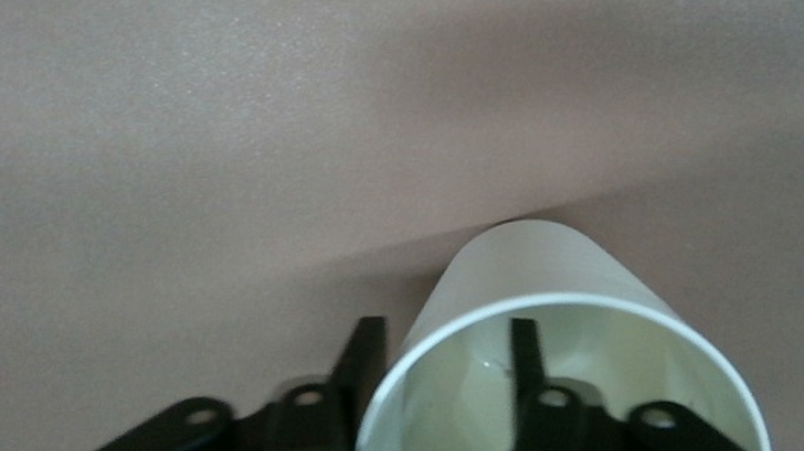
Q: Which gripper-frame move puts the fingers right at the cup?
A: left: 0.1 inches, down: 0.6 inches and back: 0.4 inches
